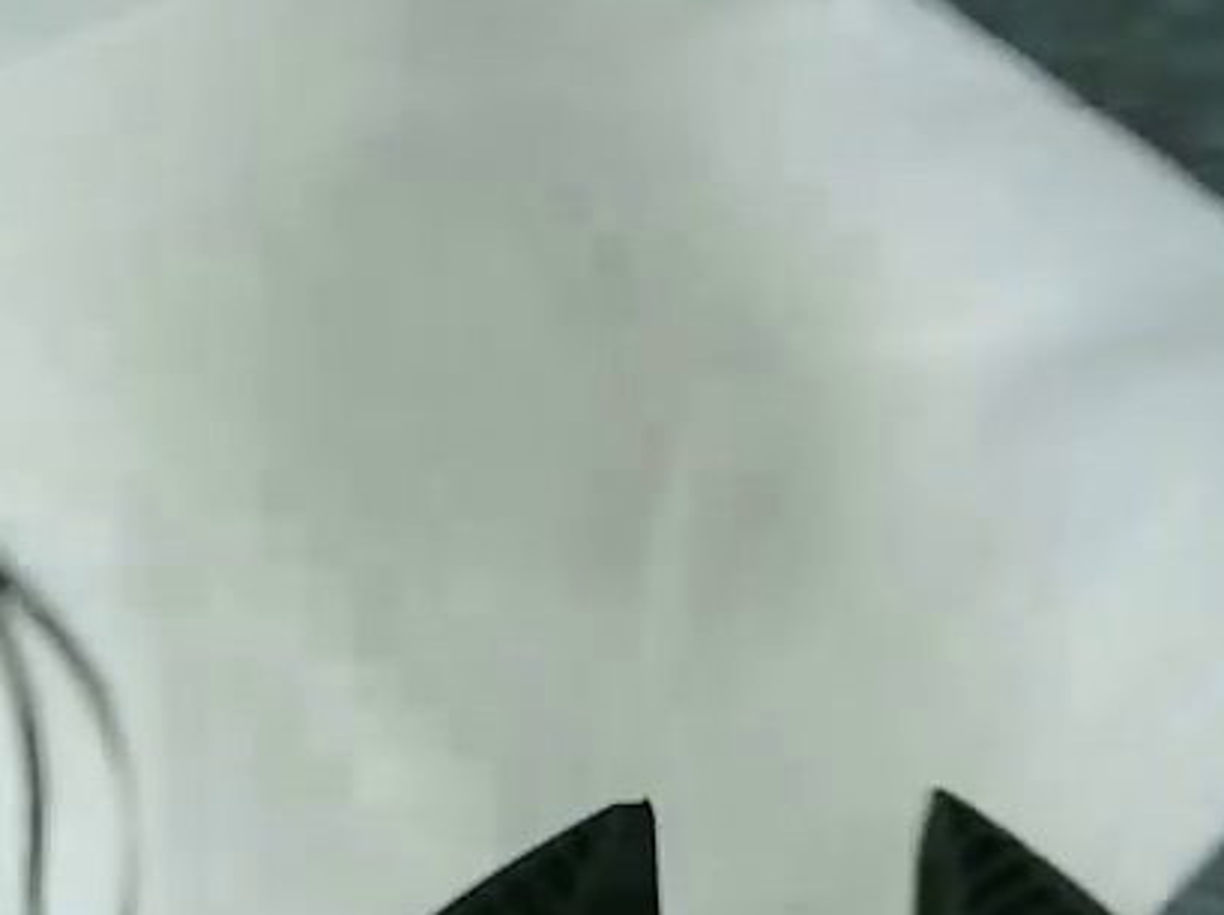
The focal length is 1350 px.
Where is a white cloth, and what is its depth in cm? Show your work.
Location: (540, 357)
Opposite edges: (43, 895), (940, 7)
Size in the image = sqrt((940 - 43)**2 + (895 - 7)**2) = 1262 px
Actual size ~ 17.5 cm
Distance = focal length * actual size / size in the image = 1350 * 17.5 / 1262 = 18.7 cm
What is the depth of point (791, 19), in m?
0.166
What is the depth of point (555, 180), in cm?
17.4
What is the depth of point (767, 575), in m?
0.176
